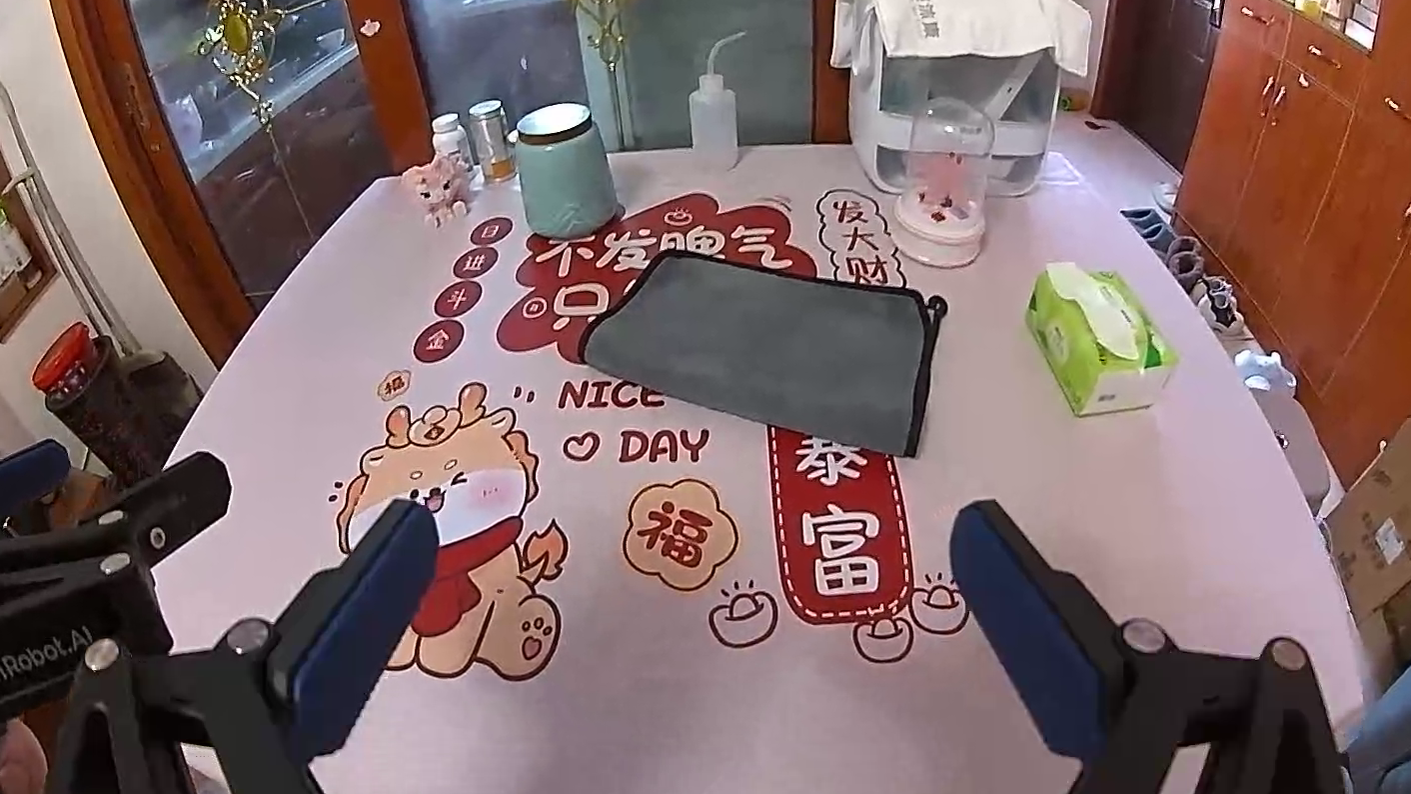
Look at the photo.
**The teal canister stays put; if you carried the green tissue box at 1110,361 there, would you move it right or left across the image?**
left

**In this wrist photo, which way must the towel at 927,4 be shifted sideways to sit at the horizontal centre?**
left

**Looking at this image, is the teal canister too wide for a gripper whose fingers open to 20 cm? Reply YES or NO.**
NO

**What is the depth of the green tissue box at 1110,361 relative to the teal canister, as seen from the camera: farther or closer?**
closer

**To get the green tissue box at 1110,361 onto the towel at 927,4, is the required image direction down or up?**
up

**Assuming the green tissue box at 1110,361 stays put, should the teal canister be carried down or up in the picture to reach it?**
down

